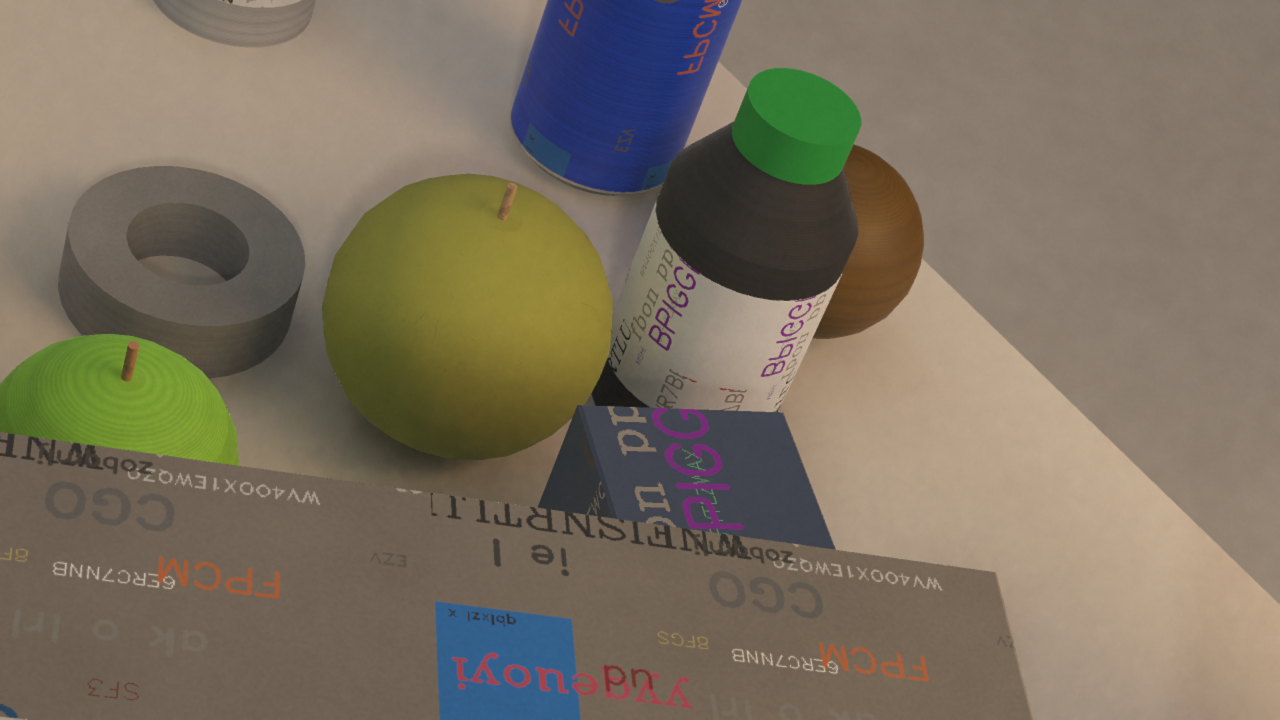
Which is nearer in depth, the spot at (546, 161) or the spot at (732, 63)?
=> the spot at (546, 161)
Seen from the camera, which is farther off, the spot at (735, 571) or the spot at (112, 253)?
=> the spot at (112, 253)
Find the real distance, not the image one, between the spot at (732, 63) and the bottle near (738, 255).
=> 134.3 cm
